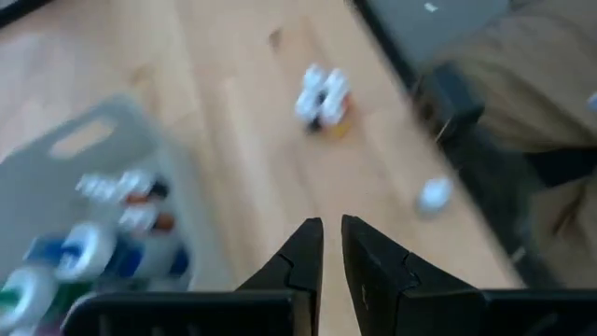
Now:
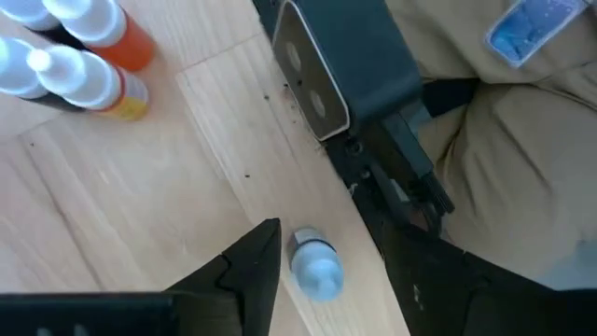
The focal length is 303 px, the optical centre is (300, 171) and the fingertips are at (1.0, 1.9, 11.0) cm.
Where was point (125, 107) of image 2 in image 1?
[340, 129]
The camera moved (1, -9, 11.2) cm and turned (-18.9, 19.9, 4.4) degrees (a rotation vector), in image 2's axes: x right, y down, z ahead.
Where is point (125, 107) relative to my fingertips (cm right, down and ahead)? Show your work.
Match in image 1: (340, 129)
Lens distortion: small
With the camera's turn undone = (340, 129) rotated by (18.9, -19.9, -4.4) degrees = (223, 16)
Parallax in x = 223 - 125 = 98 px
Pixels from centre = 223 - 300 = -77 px
Depth = (focal length · move right - pixels from centre · move ahead) / parallax = (303 · 1 - (-77) · 11.2) / 98 = (303 - (-862.4)) / 98 = 1165.4 / 98 = 11.9 cm
Right of the camera = (x - centre x) · depth / focal length = (125 - 300) · 11.9 / 303 = -6.9 cm
Down from the camera = (y - centre y) · depth / focal length = (107 - 171) · 11.9 / 303 = -2.5 cm
From the fingertips = (right, down, depth) - fingertips = (-6.9, -2.5, 11.9) - (1.0, 1.9, 11.0) = (-7.9, -4.4, 0.9) cm
Is that point where the fingertips would close? no
